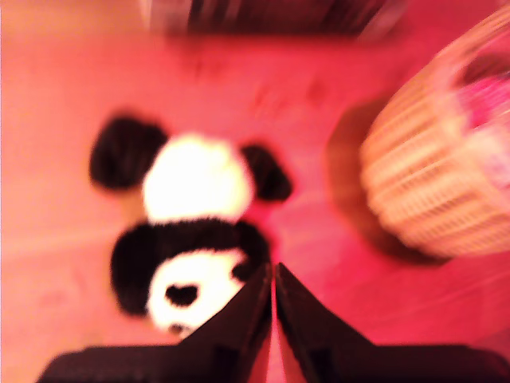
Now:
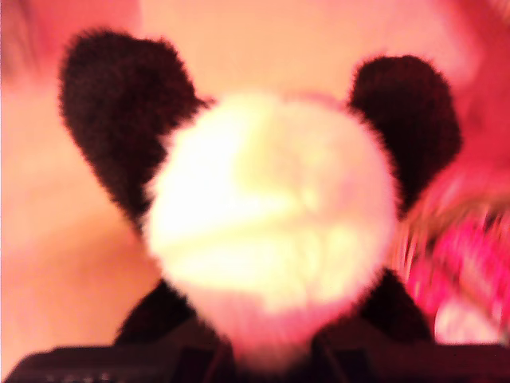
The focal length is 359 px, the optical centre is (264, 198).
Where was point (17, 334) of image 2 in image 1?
[22, 85]
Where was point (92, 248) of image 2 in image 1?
[121, 34]
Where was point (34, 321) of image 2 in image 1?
[45, 79]
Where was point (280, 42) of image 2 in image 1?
out of view
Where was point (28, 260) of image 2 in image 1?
[51, 23]
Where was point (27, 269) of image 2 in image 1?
[48, 31]
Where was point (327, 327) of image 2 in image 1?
on the gripper
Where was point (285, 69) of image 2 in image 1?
out of view
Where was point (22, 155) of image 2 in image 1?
out of view
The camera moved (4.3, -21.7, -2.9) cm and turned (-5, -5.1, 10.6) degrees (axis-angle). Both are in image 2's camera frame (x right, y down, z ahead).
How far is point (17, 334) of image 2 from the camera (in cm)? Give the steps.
In image 1: (22, 85)
Lens distortion: small
With the camera's turn undone = (22, 85) rotated by (5, 5.1, -10.6) degrees = (42, 100)
Shift in y = 100 - 334 = -234 px
Pixels from centre = 100 - 198 = -98 px
Depth = (focal length × move down - pixels from centre × move ahead) / shift = (359 × (-21.7) - (-98) × (-2.9)) / (-234) = (-7790.3 - 284.2) / (-234) = -8074.5 / (-234) = 34.5 cm
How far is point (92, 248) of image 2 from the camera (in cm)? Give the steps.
In image 1: (121, 34)
Lens distortion: small
With the camera's turn undone = (121, 34) rotated by (5, 5.1, -10.6) degrees = (121, 28)
Shift in y = 28 - 248 = -220 px
Pixels from centre = 28 - 198 = -170 px
Depth = (focal length × move down - pixels from centre × move ahead) / shift = (359 × (-21.7) - (-170) × (-2.9)) / (-220) = (-7790.3 - 493) / (-220) = -8283.3 / (-220) = 37.7 cm
